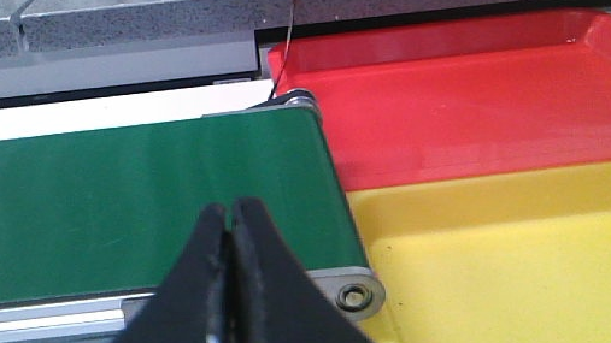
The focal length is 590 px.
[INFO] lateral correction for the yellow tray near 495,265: right
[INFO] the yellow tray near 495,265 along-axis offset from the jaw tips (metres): 0.187
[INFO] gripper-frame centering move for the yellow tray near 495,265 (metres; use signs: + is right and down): 0.150, 0.145
